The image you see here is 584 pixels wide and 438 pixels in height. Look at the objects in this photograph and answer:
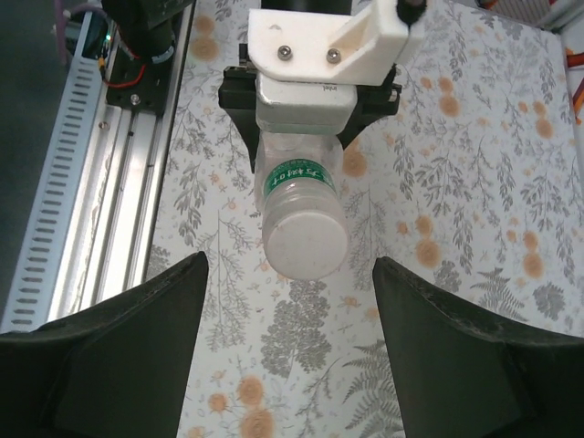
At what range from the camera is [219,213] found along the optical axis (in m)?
0.458

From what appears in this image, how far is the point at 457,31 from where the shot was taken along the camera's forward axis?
2.143ft

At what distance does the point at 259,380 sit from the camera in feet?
1.393

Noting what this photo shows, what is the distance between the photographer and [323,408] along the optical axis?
43.6 centimetres

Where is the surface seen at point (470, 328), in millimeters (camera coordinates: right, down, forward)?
(37, 23, 76)

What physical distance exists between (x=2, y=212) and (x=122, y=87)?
0.654 feet

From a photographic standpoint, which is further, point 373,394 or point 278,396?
point 373,394

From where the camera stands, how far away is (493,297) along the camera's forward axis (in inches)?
21.18

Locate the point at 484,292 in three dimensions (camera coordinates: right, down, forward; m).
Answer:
(0.288, 0.113, 0.536)

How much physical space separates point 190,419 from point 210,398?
2.9 cm

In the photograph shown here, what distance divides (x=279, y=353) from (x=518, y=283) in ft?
1.291

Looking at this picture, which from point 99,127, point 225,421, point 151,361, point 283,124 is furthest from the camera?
point 99,127

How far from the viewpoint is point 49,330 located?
72 mm

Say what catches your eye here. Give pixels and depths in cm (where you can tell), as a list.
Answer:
- metal rail [91,182]: 42.6 cm
- clear bottle [297,182]

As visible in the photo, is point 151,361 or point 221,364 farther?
point 221,364

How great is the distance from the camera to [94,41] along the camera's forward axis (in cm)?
46.8

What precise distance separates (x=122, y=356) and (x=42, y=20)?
552 millimetres

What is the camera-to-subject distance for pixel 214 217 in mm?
456
